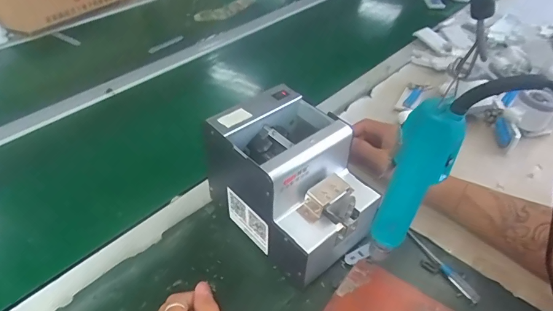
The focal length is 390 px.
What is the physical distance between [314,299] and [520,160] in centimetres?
41.4

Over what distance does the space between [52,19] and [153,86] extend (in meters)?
0.285

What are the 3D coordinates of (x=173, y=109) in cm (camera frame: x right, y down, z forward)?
(-24.5, -11.0, 92.6)

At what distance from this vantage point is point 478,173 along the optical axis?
61.3cm

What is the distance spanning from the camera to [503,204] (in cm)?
47.1

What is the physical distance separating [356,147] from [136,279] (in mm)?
336

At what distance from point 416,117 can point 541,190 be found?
39.6 cm

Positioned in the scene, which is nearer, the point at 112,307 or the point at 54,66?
the point at 112,307

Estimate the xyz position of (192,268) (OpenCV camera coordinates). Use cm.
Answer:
(-10.2, 13.6, 46.9)

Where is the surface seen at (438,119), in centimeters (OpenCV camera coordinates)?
(12.3, -2.7, 29.6)

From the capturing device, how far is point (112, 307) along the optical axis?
425 mm

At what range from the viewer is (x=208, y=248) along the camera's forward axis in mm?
490

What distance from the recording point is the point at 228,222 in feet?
1.669

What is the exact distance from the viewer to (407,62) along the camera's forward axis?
0.827m

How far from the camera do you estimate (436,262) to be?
48.0cm

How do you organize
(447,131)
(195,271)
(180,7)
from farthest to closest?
1. (180,7)
2. (195,271)
3. (447,131)

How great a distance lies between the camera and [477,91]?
10.94 inches

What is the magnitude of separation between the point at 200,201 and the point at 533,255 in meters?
0.422

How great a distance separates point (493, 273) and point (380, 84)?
415 millimetres

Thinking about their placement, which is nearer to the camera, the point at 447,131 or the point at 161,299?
the point at 447,131

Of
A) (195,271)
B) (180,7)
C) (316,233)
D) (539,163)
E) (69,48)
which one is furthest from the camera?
(180,7)

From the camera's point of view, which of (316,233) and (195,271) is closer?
(316,233)

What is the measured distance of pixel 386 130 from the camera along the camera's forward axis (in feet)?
1.848
